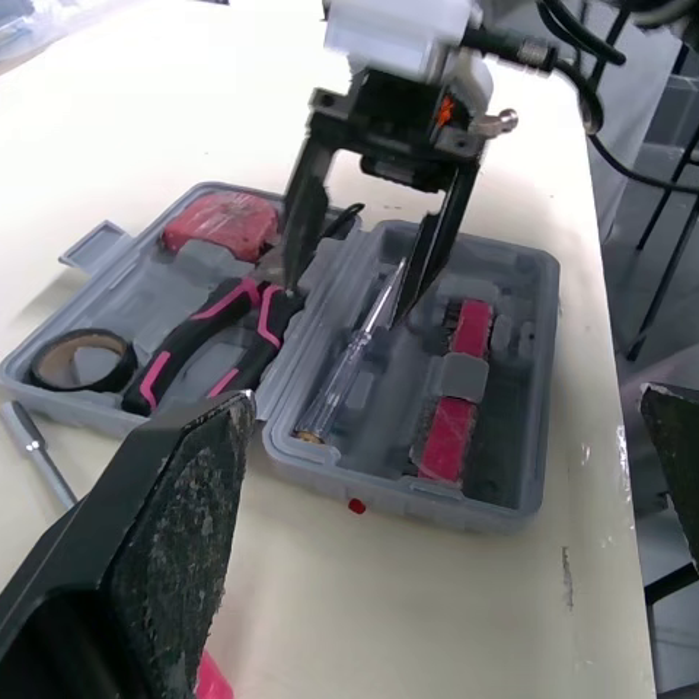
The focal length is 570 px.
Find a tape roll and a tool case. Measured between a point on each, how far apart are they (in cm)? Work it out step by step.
Tape roll: pixel (53, 363), depth ≈ 26.2 cm
Tool case: pixel (143, 287), depth ≈ 31.1 cm
Gap in the image plane ≈ 4.5 cm
Depth gap = 31.1 − 26.2 = 4.9 cm
Straight-line distance = √(gap in the image plane² + depth gap²) = √(4.5² + 4.9²) = 6.7 cm
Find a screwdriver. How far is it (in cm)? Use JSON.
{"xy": [315, 425], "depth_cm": 24.5}
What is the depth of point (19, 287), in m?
0.325
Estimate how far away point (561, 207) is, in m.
0.437
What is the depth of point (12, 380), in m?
0.250
